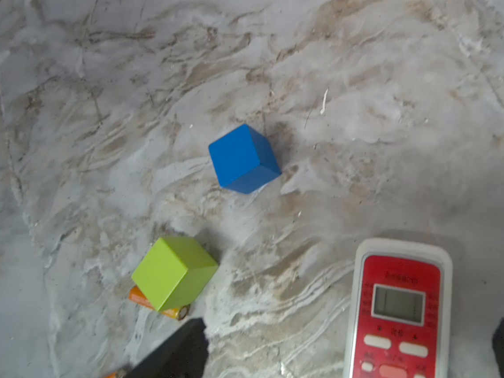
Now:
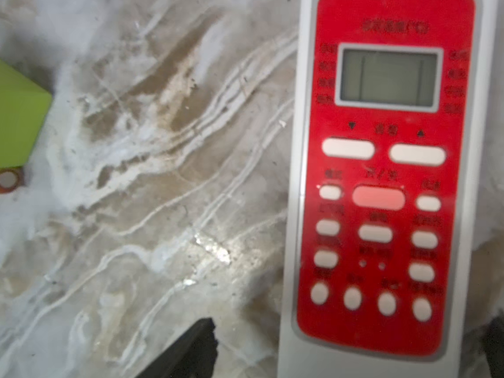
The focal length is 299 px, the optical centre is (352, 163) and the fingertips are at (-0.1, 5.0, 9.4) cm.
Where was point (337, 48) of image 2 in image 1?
[373, 285]
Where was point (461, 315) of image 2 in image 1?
out of view
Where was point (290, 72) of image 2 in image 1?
[349, 281]
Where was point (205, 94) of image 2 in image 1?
[302, 282]
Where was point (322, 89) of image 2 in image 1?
[365, 306]
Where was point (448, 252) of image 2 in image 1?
out of view
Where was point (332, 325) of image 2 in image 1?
out of view
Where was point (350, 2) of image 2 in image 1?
[380, 263]
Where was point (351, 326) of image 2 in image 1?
out of view
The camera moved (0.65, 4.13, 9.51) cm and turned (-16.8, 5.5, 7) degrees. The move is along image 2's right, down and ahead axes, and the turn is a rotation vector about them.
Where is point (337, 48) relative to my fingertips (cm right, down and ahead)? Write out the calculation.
Match in image 1: (373, 285)
Lens distortion: small, but non-square pixels can throw off triangulation
Estimated depth ~ 8.4 cm
Right of the camera ~ -0.4 cm
Down from the camera ~ -3.0 cm
Offset = (right, down, depth) - fingertips = (-0.4, -3.0, 8.4) - (-0.1, 5.0, 9.4) = (-0.3, -8.0, -1.0) cm
Between the fingers? no
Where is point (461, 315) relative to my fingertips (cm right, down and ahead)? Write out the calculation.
Match in image 1: out of view, so can't triangulate
Estimated depth ~ 8.3 cm
Right of the camera ~ 3.0 cm
Down from the camera ~ 4.0 cm
Offset = (right, down, depth) - fingertips = (3.0, 4.0, 8.3) - (-0.1, 5.0, 9.4) = (3.1, -1.0, -1.1) cm
Between the fingers? maybe
